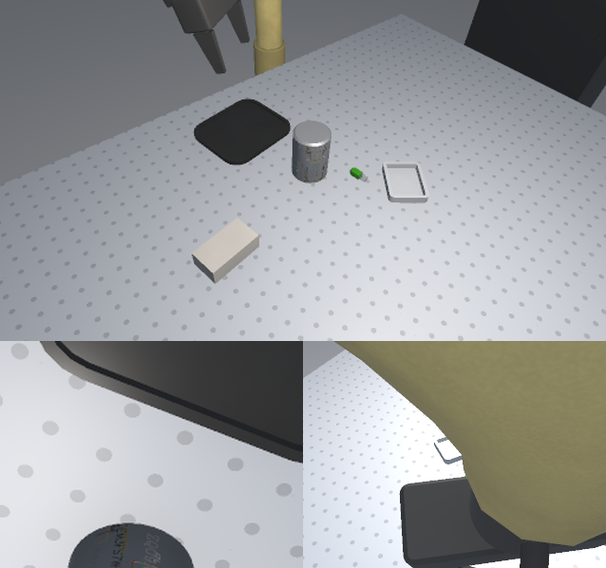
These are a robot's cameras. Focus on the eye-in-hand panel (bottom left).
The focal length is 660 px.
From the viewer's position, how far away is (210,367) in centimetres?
32.1

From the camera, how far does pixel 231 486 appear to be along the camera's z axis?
0.361 metres

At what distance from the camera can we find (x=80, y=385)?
0.334 meters

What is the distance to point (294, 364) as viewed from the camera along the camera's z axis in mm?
317

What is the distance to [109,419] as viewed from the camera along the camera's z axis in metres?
0.343

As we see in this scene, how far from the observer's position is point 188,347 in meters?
0.316

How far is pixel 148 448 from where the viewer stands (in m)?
0.351

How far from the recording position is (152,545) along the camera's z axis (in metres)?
0.360
